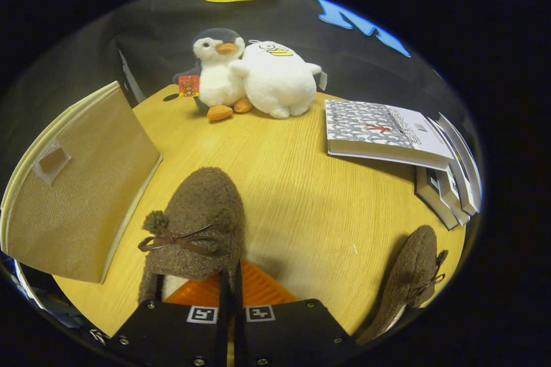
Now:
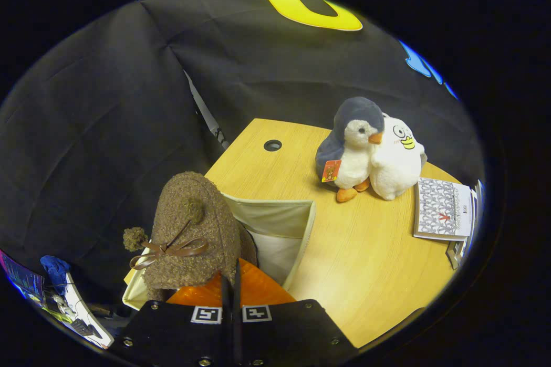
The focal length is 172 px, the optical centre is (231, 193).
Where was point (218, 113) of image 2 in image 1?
[144, 87]
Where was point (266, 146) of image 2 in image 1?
[165, 99]
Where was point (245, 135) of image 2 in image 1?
[153, 95]
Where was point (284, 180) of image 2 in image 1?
[165, 117]
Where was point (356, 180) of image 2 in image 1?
[220, 92]
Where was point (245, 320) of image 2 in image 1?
on the gripper
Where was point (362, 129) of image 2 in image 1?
[205, 44]
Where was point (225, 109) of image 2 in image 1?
[149, 82]
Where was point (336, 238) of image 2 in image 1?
[199, 153]
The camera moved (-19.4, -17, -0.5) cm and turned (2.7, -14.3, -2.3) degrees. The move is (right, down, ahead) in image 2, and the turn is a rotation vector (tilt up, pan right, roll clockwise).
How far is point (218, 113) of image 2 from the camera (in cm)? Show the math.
In image 1: (144, 87)
Lens distortion: too large to triangulate
Depth ~ 79.3 cm
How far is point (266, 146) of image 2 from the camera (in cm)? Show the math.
In image 1: (165, 99)
Lens distortion: too large to triangulate
Depth ~ 51.4 cm
